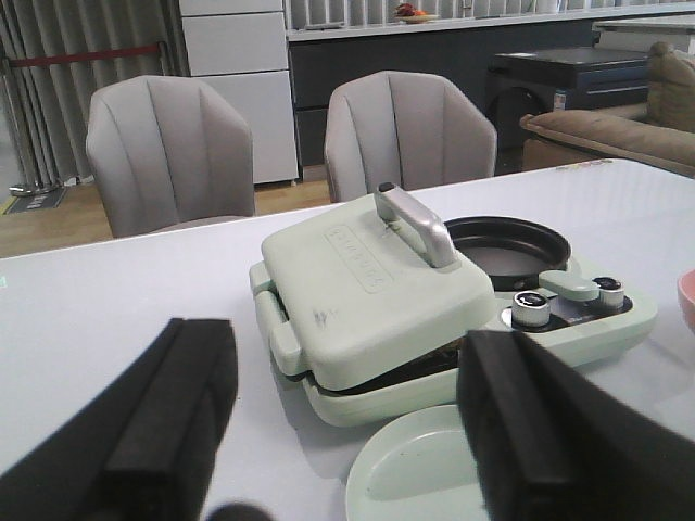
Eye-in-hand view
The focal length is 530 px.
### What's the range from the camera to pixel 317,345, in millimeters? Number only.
418

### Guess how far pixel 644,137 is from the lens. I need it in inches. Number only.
61.2

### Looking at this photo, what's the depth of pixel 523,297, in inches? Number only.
19.5

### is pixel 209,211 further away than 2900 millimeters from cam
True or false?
false

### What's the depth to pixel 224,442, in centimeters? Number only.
45.8

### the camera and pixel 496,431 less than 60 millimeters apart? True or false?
false

